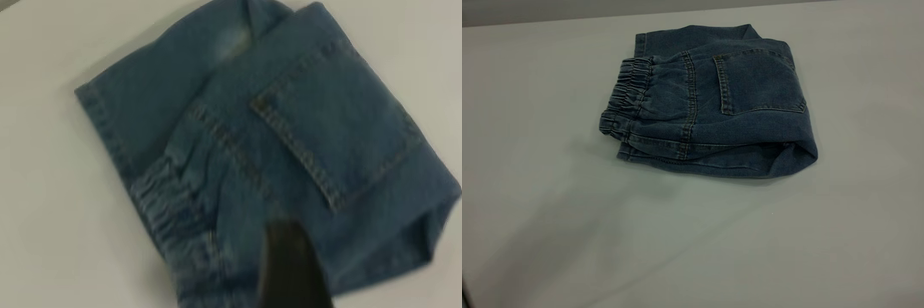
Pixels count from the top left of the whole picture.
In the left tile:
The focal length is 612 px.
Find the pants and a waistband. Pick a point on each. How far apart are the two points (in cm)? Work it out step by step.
Pants: at (280, 140), depth ≈ 52.2 cm
Waistband: at (181, 221), depth ≈ 49.4 cm
Difference in the image plane ≈ 10.7 cm
Depth difference = 52.2 - 49.4 = 2.8 cm
Total distance = √(difference in the image plane² + depth difference²) = √(10.7² + 2.8²) = 11.1 cm
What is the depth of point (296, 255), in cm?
10.9
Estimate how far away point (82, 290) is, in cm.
53.9
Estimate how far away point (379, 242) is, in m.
0.505
